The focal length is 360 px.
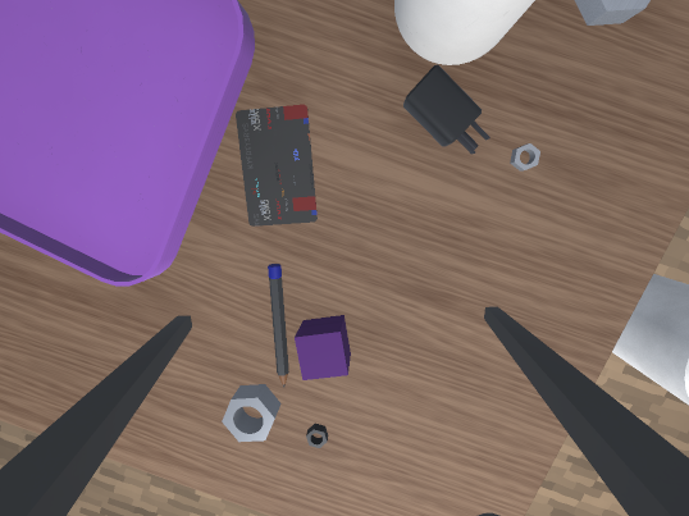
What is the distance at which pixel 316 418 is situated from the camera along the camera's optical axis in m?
0.307

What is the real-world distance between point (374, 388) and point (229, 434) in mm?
136

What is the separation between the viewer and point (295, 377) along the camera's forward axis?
0.988 feet

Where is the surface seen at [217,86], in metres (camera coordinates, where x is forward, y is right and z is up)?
(0.257, -0.093, 0.125)

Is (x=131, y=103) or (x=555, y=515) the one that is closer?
(x=131, y=103)

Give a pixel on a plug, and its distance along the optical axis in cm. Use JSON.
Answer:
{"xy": [445, 109], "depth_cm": 22.3}

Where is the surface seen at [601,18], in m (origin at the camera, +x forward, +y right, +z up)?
(0.224, 0.164, 0.153)

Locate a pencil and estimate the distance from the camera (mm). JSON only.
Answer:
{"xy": [278, 322], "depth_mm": 282}

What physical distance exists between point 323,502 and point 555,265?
0.284 meters

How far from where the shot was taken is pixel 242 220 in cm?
27.8

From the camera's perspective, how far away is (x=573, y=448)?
1.182 metres

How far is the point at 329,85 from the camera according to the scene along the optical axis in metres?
0.254

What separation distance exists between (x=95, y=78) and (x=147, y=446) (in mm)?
310

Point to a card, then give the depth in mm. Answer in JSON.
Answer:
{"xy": [277, 165], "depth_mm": 267}

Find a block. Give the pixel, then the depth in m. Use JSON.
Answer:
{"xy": [323, 347], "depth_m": 0.257}

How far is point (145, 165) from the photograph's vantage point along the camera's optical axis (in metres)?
0.272

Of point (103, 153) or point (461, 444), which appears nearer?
point (103, 153)

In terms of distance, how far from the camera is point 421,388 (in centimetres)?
29.5

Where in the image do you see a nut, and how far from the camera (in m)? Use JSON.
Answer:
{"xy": [532, 160], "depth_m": 0.248}

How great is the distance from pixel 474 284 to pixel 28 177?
1.181 feet

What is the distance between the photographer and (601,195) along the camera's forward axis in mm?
255
